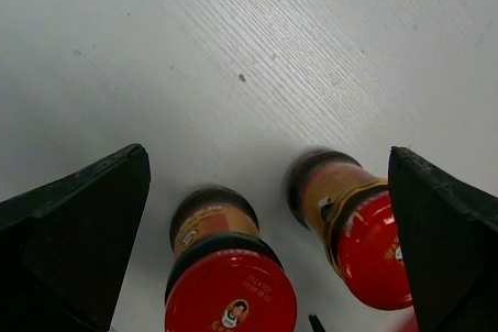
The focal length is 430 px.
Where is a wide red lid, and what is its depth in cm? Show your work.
Pixel: (232, 303)
Edges: (166, 308), (296, 308)
Span in the image = 296 - 166 = 130 px
Physical span ≈ 6.4 cm
Depth = focal length · physical span / span in the image = 430 · 6.4 / 130 = 21.2 cm
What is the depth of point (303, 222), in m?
0.34
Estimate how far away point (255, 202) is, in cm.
34.7
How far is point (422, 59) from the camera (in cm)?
36.9
